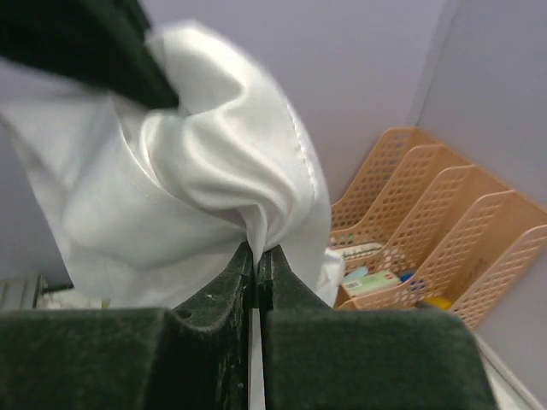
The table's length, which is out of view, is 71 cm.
Query: Tell me the distance from the camera to the point at (x=188, y=171).
Result: 0.135 metres.
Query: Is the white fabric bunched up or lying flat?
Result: Bunched up
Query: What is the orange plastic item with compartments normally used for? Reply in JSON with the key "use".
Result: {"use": "holding and sorting small items"}
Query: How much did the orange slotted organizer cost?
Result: The photo can't show what the organizer cost.
Query: Which is nearer to us in this shot, the spot at pixel (x=374, y=14) or the spot at pixel (x=75, y=151)?
Result: The spot at pixel (x=75, y=151) sits closer.
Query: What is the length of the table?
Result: The table is 71 cm long.
